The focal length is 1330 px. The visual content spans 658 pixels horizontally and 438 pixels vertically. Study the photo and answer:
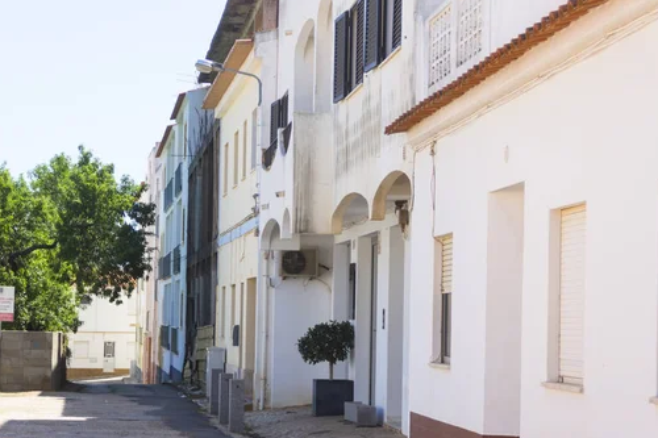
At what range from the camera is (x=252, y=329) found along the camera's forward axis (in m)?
28.7

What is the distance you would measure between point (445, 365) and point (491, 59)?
11.9 ft

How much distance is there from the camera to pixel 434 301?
43.8 ft

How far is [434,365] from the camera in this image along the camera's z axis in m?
13.0

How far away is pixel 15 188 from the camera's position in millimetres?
38678

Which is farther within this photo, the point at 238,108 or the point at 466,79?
the point at 238,108

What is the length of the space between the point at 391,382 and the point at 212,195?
18.0 m

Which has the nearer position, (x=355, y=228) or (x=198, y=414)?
(x=355, y=228)

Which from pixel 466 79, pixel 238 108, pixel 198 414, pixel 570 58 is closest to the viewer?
pixel 570 58

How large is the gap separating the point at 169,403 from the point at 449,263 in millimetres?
17641

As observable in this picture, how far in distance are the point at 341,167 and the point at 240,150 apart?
13037 millimetres

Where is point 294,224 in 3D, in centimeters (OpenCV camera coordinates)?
(-51, 8, 1939)

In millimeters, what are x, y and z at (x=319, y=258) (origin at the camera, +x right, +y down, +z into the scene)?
(-182, 728, 24505)

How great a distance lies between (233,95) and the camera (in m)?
30.8

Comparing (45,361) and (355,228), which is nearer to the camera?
(355,228)

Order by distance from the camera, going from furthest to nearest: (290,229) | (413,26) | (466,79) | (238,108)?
(238,108), (290,229), (413,26), (466,79)

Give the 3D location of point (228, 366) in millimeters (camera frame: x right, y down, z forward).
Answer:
(-2370, 3470, 31295)

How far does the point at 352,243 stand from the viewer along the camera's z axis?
22364mm

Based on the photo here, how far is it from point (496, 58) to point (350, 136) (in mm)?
7425

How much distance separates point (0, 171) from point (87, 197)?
3.01m

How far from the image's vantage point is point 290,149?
64.2 feet

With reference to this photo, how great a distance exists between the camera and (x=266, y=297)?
25.5 m

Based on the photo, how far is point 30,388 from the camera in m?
30.9
